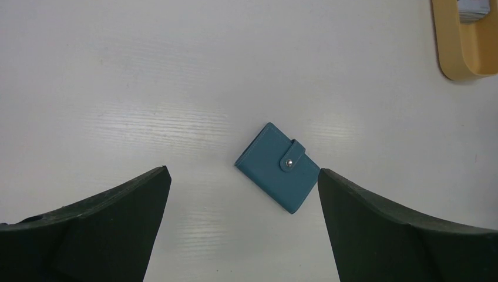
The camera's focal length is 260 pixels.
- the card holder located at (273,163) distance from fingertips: 18.7 centimeters
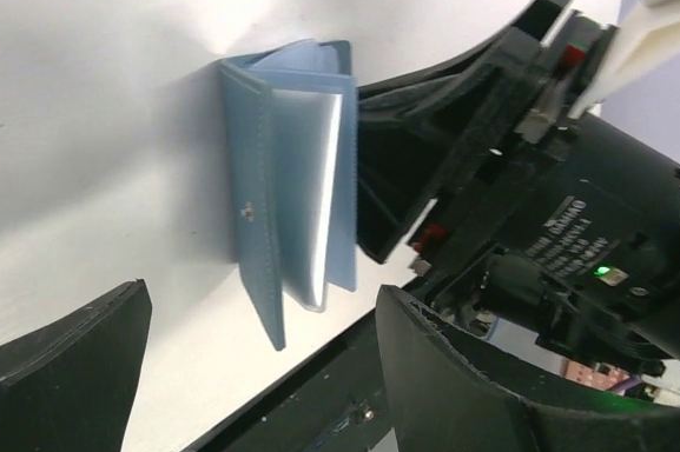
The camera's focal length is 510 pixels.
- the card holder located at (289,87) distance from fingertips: 7.9 centimeters
